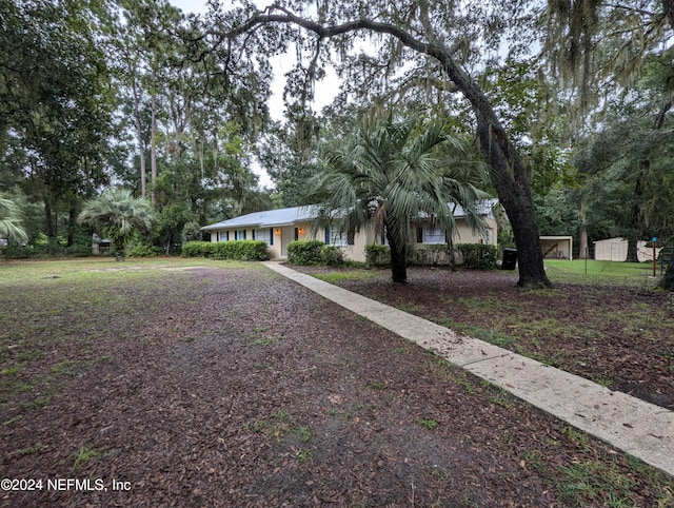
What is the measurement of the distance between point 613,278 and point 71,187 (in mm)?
14701

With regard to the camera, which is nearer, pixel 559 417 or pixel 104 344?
pixel 559 417

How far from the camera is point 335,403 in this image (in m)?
2.58

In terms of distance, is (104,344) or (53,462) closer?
(53,462)

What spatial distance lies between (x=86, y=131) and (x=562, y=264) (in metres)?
21.0

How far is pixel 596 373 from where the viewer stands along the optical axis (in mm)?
3066

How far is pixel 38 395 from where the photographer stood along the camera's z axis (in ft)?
8.86

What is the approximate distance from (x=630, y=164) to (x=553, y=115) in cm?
879

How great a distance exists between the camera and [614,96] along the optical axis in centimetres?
1007

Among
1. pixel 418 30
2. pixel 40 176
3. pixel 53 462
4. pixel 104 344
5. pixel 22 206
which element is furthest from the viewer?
pixel 22 206

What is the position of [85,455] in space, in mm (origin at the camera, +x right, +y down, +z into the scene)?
(-1722, 1383, 1946)

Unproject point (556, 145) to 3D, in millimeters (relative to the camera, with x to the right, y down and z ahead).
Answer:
(7289, -3583, 9422)

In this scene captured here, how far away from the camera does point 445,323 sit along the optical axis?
195 inches

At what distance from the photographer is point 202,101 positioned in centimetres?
711

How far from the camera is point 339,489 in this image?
1693mm

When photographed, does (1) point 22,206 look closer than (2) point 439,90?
No

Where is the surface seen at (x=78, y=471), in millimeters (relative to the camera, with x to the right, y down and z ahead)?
(-1668, 1403, 1831)

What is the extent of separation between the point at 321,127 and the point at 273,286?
16.2ft

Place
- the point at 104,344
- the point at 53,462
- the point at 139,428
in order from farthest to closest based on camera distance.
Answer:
1. the point at 104,344
2. the point at 139,428
3. the point at 53,462

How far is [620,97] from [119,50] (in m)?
16.1

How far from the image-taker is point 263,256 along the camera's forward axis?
18016 mm

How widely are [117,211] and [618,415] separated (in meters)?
21.4

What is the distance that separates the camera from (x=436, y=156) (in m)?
7.06
